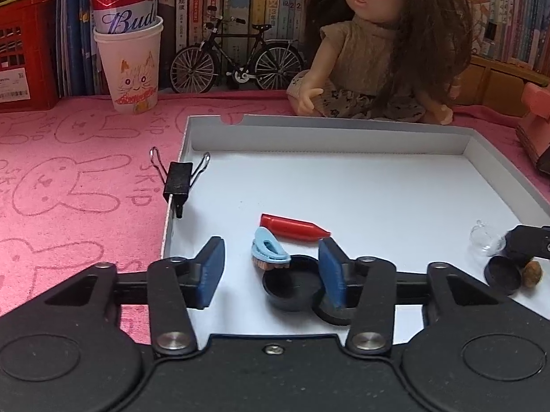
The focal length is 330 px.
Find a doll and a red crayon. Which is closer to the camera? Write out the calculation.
Doll: pixel (383, 44), depth ≈ 32.8 cm
Red crayon: pixel (294, 228), depth ≈ 20.8 cm
Depths: 20.8 < 32.8
Closer to the camera: red crayon
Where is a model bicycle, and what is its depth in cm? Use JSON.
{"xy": [236, 62], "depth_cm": 41.1}
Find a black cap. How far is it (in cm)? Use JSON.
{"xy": [291, 287], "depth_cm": 16.8}
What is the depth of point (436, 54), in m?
0.304
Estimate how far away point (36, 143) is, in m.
0.281
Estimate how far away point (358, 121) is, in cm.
30.1
